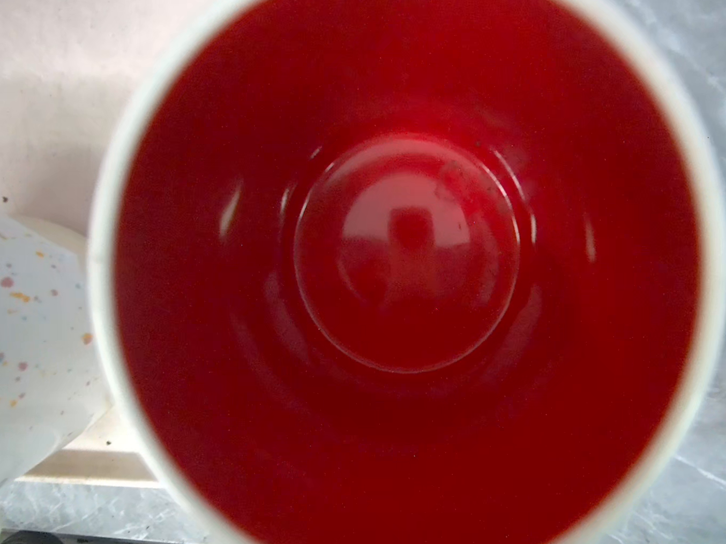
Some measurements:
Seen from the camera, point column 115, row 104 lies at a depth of 6.4in.
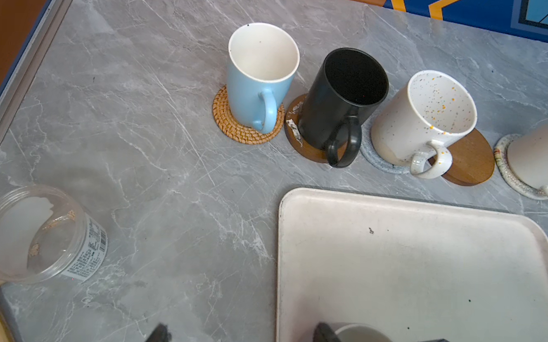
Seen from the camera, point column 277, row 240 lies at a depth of 13.7in.
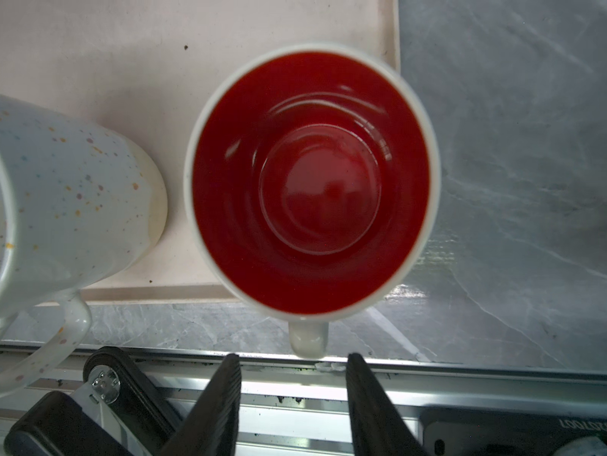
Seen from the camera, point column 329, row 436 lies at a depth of 7.4in.
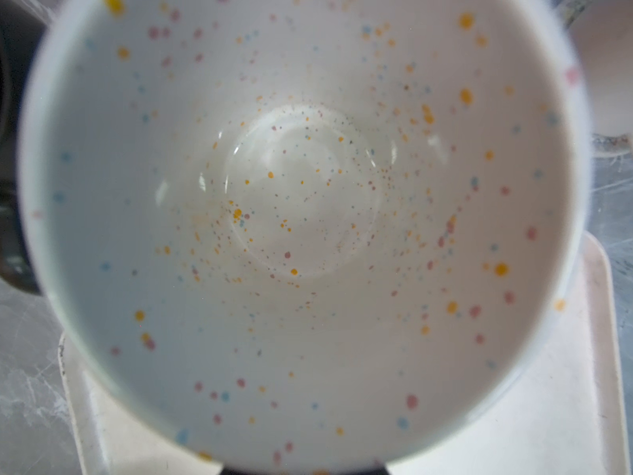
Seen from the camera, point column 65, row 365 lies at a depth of 7.2in.
